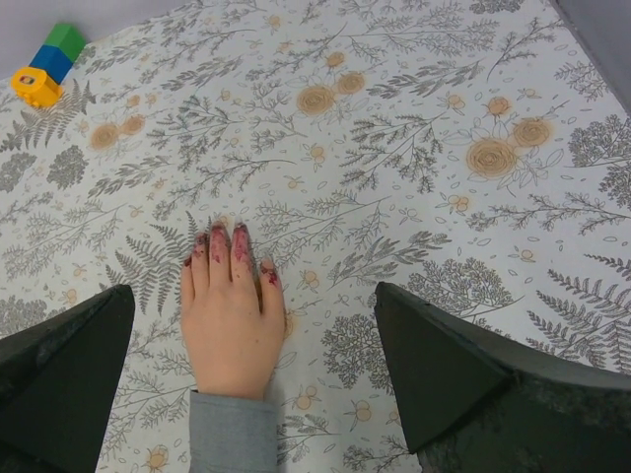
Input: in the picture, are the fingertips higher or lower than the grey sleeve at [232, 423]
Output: Higher.
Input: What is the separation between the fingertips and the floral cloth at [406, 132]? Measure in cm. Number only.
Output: 32.1
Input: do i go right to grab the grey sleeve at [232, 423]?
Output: No.
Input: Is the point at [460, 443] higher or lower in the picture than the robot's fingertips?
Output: Lower.
